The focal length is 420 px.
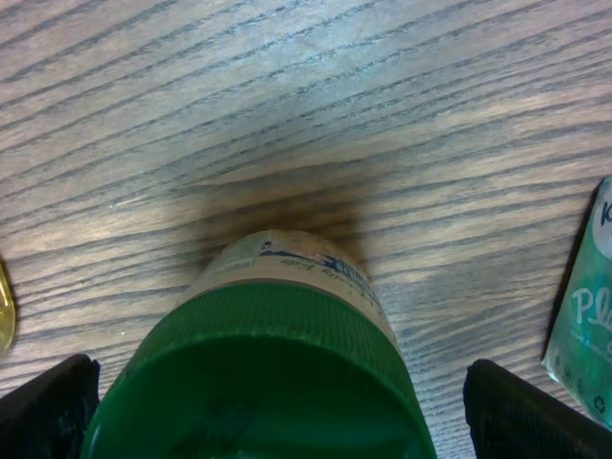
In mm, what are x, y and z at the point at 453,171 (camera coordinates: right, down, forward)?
(51, -20, 146)

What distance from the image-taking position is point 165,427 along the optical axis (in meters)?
0.067

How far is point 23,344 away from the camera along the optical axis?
0.521 feet

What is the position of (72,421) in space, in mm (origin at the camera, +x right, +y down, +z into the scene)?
(-48, 39, 82)

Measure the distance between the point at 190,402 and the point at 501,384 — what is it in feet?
0.192

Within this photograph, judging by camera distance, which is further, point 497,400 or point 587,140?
point 587,140

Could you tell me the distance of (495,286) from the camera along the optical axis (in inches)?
6.06

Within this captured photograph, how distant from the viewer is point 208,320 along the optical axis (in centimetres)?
7.5

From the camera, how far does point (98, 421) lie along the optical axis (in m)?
0.069

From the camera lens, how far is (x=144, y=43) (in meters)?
0.138

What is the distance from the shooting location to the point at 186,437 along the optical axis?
0.067 m

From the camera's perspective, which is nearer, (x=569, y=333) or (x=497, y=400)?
(x=497, y=400)

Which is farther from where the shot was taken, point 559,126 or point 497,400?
point 559,126

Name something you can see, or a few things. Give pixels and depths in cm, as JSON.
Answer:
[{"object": "green ribbed lid", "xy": [269, 370], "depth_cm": 6.8}]

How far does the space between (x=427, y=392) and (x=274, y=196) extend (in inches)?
3.78

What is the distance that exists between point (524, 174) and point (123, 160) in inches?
5.60

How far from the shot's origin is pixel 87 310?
0.156 m

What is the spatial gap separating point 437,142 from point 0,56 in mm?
155
